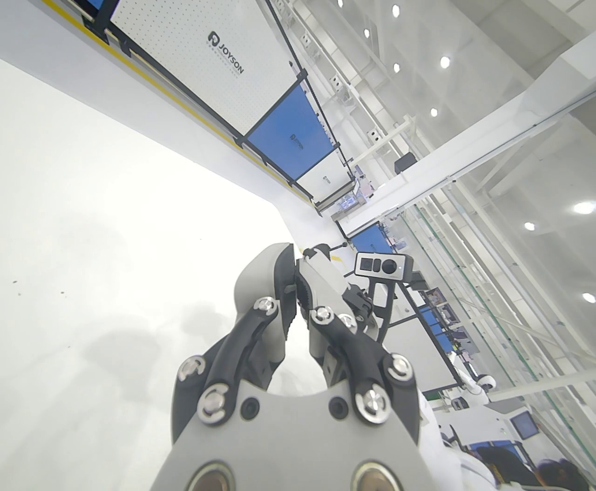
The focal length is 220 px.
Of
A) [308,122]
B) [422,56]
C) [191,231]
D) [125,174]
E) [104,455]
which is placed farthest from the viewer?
[422,56]

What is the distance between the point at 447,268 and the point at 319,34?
555.1 cm

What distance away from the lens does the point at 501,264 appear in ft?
12.030

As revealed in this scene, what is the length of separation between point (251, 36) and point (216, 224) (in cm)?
177.1

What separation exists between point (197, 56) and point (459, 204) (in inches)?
178.30

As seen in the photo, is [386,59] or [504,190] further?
[386,59]

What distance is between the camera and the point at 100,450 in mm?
158

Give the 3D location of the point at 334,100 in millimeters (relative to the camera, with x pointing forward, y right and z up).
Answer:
(4276, 846, 3169)

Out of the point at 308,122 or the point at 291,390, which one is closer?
the point at 291,390

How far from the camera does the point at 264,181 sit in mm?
2385

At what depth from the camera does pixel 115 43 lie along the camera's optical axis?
1.280m

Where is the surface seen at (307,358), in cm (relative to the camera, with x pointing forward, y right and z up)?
(47.6, 3.3, -22.7)

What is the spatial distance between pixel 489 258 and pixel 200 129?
5198 mm

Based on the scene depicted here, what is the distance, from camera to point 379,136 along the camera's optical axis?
404.5cm

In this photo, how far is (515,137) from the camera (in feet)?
6.938

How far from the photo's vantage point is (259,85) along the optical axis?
173.7cm

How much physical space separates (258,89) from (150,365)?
2168mm

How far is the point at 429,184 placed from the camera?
8.770ft

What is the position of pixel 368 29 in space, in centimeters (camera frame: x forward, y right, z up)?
(374.6, 138.3, 417.1)

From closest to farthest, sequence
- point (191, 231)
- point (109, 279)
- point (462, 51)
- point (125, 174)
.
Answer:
point (109, 279)
point (125, 174)
point (191, 231)
point (462, 51)

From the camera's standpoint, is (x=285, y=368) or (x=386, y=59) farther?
(x=386, y=59)

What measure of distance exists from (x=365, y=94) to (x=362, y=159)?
4.765ft

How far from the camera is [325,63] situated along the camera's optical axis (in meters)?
4.163
